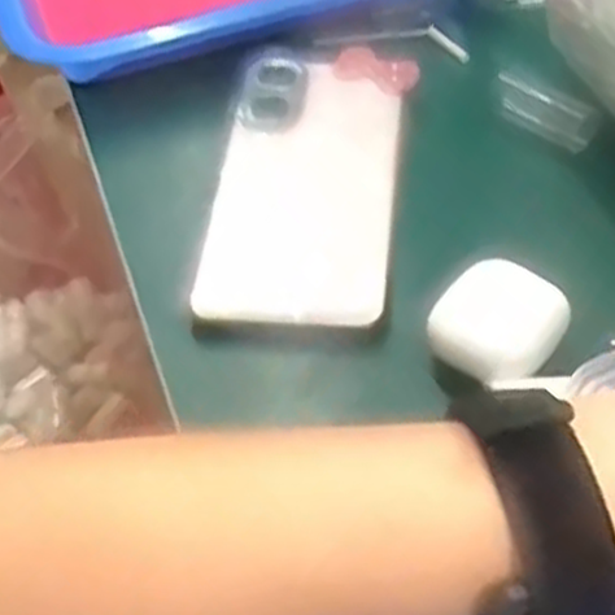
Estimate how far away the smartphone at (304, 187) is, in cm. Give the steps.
Opposite edges: (346, 47), (304, 328)
Real span parallel to the image plane: about 12.7 cm
Span in the image = sqrt((346 - 304)^2 + (328 - 47)^2) = 284 px
Focal length: about 1020 px
Distance from the camera = focal length * real span / span in the image = 1020 * 12.7 / 284 = 45.6 cm
